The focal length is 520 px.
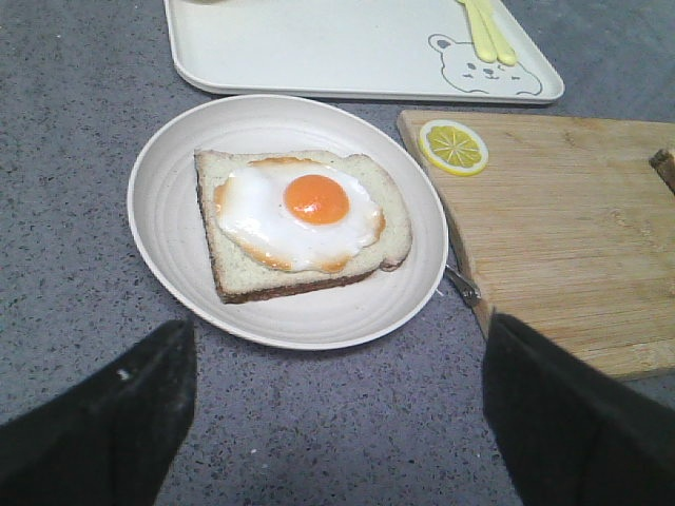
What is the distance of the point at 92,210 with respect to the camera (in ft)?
1.018

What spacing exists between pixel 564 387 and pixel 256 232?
23.6cm

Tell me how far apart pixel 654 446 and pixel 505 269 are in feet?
0.978

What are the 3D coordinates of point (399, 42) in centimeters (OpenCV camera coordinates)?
(6.1, -18.7, 52.0)

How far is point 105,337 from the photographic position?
0.267 metres

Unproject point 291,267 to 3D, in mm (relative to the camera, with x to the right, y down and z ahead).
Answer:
(-27, 22, 297)

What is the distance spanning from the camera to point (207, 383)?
0.875 feet

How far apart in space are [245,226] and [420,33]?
34.4cm

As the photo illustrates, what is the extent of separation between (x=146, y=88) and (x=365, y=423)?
28.3 centimetres

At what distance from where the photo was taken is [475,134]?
0.437 m

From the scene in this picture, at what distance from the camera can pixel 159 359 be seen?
88mm

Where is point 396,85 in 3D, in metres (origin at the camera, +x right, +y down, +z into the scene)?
(0.053, -0.131, 0.474)

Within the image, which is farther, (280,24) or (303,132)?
(280,24)

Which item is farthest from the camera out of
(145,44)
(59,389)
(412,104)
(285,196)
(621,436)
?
(412,104)

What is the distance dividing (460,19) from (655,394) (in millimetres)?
425

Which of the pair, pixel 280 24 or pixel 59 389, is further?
pixel 280 24

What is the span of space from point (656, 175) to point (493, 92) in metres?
0.165

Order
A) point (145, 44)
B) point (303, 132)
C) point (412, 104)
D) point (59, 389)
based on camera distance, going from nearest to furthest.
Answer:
point (59, 389), point (303, 132), point (145, 44), point (412, 104)

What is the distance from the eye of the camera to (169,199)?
32.3 centimetres

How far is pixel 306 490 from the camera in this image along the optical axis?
0.249m

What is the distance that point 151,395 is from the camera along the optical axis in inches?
3.37

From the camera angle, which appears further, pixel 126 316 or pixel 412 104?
pixel 412 104

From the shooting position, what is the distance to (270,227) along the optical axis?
0.305 m
